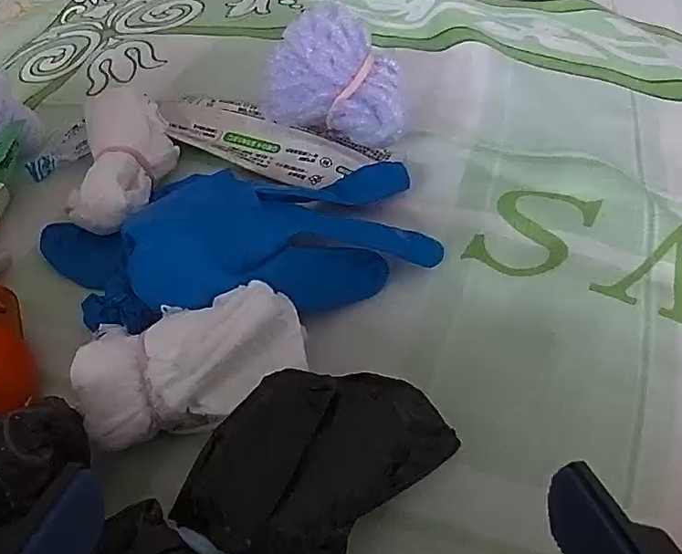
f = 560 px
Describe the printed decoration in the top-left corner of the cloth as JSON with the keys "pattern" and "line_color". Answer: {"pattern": "swirling scrolls", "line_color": "dark"}
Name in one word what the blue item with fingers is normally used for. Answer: Protection
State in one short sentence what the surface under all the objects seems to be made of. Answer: It seems to be made of printed fabric.
I want to know how far the black bag at (x=252, y=537) is from the camera. Measure in centimeters. Answer: 12.7 cm
Where along the depth axis is the spot at (x=158, y=359), counting from the camera? Measure in centimeters. Answer: 15.9 cm
Measure the straight-line distance from the black bag at (x=252, y=537) to the spot at (x=600, y=518). Measure in centimeters. Answer: 8.3 cm
